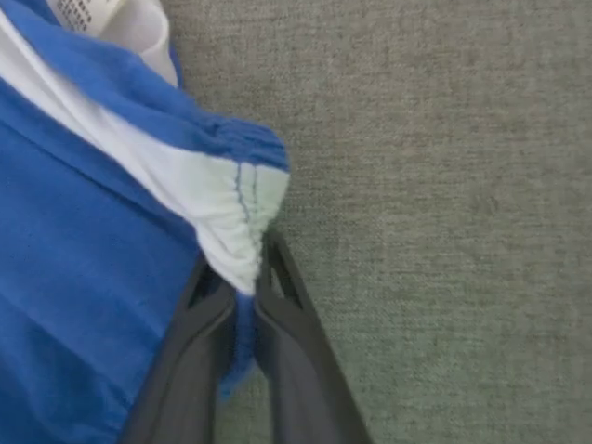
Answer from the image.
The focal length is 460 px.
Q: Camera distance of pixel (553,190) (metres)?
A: About 0.123 metres
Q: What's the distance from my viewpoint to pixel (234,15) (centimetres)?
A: About 12.8 centimetres
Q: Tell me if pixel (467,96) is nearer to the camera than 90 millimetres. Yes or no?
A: No
